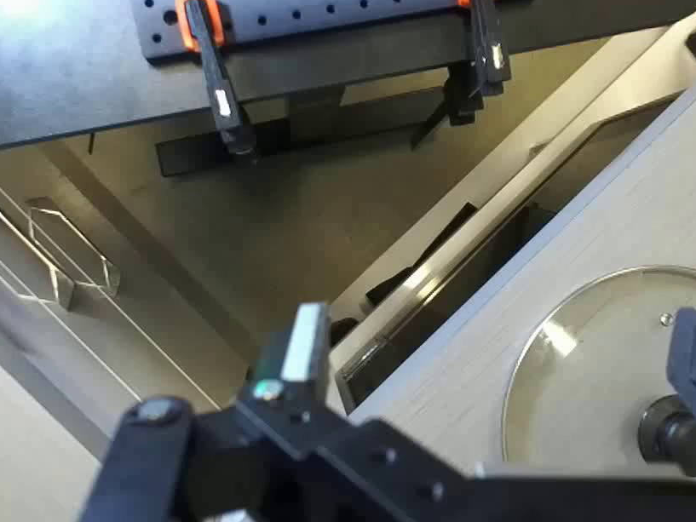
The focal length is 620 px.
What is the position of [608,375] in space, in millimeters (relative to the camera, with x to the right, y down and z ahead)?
(203, 89, 476)

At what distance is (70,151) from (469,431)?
1270mm

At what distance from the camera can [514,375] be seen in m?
0.472

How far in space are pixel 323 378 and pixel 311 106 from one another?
962 millimetres

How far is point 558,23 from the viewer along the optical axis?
0.496 m

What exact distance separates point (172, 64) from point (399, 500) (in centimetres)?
45.8

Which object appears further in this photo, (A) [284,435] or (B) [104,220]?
(B) [104,220]

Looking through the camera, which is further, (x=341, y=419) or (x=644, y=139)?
(x=644, y=139)

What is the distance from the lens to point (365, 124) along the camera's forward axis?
58.18 inches

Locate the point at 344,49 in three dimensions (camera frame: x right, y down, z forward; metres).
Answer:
(-0.002, -0.166, 0.490)

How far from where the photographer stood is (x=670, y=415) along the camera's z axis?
0.461m

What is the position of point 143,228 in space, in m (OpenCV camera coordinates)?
(-0.476, -0.076, 1.490)

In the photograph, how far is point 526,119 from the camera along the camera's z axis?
1.482 meters

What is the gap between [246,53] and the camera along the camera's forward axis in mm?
484

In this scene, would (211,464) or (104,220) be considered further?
(104,220)

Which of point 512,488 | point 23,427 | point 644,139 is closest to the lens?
point 512,488

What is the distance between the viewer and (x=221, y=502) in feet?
0.380

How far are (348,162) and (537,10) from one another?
1048 mm

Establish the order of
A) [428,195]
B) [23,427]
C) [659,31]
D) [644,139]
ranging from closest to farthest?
[23,427] < [644,139] < [659,31] < [428,195]

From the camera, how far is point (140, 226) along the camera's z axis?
58.50 inches

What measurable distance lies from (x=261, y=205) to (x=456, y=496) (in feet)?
4.796

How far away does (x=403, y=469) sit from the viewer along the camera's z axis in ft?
0.293

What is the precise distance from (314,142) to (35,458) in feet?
3.663
